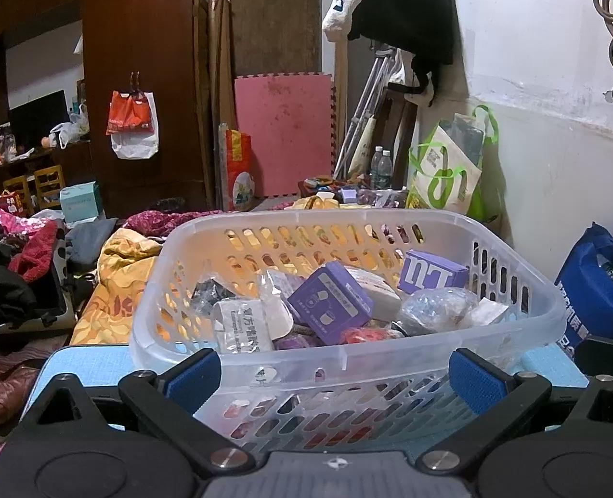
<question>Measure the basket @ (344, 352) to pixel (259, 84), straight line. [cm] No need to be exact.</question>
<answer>The distance is about 264 centimeters.</answer>
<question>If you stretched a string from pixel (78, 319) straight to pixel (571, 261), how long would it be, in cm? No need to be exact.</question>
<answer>123 centimeters</answer>
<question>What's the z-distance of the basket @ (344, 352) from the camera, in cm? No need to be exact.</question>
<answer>16 centimeters, roughly.</answer>
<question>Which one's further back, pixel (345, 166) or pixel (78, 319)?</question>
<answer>Farther: pixel (345, 166)</answer>
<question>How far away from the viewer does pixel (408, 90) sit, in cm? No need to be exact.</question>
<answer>Its depth is about 125 centimeters.</answer>
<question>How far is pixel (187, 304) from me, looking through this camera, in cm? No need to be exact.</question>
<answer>The depth is 27 centimeters.</answer>
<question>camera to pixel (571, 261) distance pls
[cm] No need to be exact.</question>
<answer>Maybe 58 centimeters.</answer>
